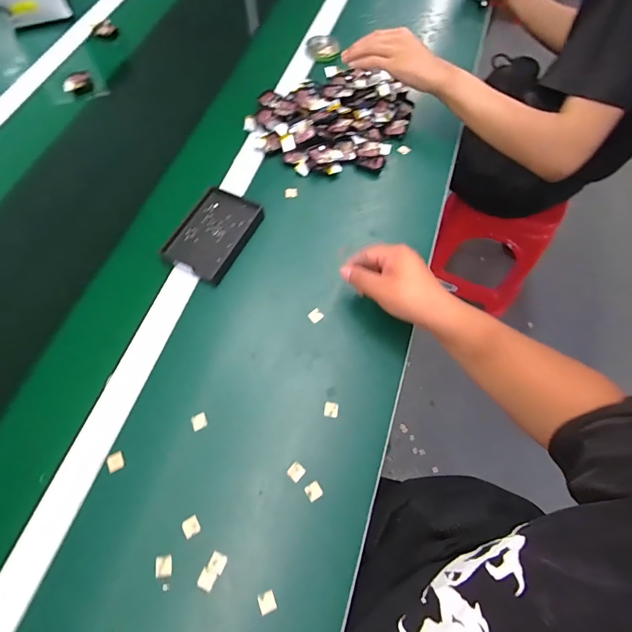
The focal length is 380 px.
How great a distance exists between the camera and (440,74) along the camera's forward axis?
58.1cm

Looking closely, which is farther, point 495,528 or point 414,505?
point 414,505

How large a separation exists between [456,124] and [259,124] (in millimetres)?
329

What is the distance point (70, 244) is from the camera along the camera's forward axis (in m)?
0.715

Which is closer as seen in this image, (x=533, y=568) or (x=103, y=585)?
(x=533, y=568)

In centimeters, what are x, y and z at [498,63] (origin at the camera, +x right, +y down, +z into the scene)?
(43.1, -59.4, 89.4)

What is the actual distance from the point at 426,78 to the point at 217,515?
2.199ft

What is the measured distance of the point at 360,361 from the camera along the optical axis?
491 millimetres

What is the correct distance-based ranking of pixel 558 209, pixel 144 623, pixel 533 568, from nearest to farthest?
pixel 533 568 → pixel 144 623 → pixel 558 209

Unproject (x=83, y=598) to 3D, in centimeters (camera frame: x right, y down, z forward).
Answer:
(-22.9, 27.8, 37.4)

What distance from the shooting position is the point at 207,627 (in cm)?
37.1

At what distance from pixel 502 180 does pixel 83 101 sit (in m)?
0.874

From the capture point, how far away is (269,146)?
0.617 meters

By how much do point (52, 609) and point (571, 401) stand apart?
560 mm

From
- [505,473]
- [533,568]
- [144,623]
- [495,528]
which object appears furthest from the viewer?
[505,473]

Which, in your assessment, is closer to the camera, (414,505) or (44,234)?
(414,505)

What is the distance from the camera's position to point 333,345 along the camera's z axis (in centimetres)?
49.6

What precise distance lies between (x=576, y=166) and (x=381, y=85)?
34.1 cm

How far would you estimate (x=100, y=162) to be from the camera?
740 mm

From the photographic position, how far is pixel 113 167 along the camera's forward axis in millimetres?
763

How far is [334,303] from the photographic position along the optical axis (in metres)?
0.520

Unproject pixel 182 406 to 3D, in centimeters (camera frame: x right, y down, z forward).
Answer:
(-15.8, 10.7, 44.9)

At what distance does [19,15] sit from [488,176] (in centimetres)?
101.9
